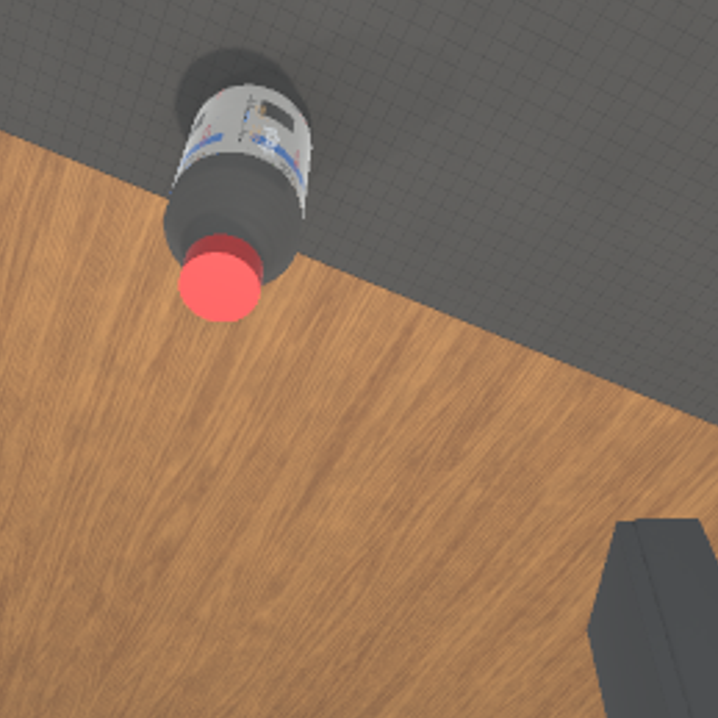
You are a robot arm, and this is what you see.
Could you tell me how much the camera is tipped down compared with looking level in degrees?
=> around 54 deg
